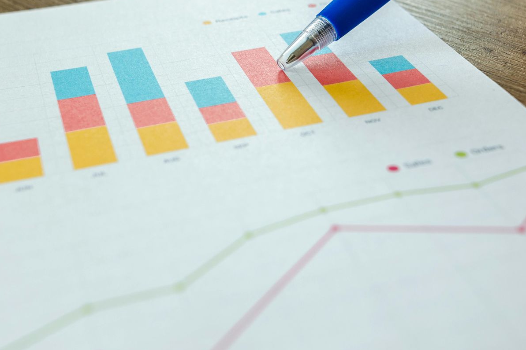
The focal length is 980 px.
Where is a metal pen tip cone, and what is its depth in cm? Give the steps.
Location: (307, 43)
Endpoints: (279, 66), (330, 23)
Size in pixels = √((330 − 279)² + (66 − 23)²) = 67 px
Physical size ≈ 1.6 cm
Depth = focal length × physical size ÷ size in pixels = 980 × 1.6 ÷ 67 = 23.4 cm
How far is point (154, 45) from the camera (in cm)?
25.1
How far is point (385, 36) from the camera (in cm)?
25.4
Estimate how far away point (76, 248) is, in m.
0.187
